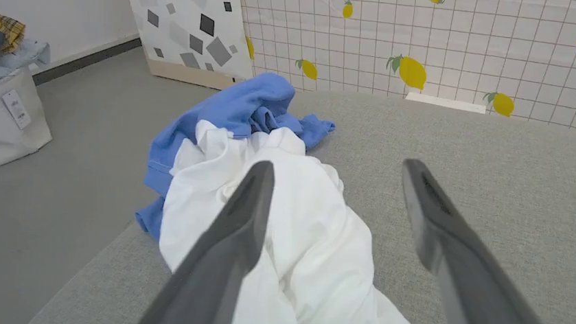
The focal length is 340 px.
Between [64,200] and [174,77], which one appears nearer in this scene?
[64,200]

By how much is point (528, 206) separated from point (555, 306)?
99mm

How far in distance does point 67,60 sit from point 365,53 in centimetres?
143.2

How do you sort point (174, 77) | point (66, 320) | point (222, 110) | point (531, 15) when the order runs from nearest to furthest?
1. point (66, 320)
2. point (222, 110)
3. point (531, 15)
4. point (174, 77)

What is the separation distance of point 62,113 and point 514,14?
157.6 cm

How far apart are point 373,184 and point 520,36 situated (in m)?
0.72

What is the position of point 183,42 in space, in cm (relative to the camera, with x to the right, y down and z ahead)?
(-40.7, -47.2, 134.7)

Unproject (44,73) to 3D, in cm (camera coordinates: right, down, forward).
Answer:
(-108.9, -40.2, 158.9)

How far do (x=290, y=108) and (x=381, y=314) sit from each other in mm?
374

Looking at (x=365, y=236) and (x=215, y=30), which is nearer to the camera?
(x=365, y=236)

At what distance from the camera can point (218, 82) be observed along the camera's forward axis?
1.38 m

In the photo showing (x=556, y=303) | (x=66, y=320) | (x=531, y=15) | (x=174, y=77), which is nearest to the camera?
(x=556, y=303)

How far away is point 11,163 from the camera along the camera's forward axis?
1.15 m

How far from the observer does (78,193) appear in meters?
1.00

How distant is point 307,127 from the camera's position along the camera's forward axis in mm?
386

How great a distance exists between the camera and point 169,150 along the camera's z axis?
335 mm

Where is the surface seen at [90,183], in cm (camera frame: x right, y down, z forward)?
(-56.4, 6.1, 102.7)

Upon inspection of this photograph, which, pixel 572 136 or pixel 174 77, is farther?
pixel 174 77

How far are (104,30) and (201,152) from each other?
178.7 centimetres

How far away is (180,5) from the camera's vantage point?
124.4cm

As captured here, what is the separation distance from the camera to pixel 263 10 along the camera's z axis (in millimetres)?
1090

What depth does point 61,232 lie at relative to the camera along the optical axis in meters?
0.89

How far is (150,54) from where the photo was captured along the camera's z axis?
1.49m
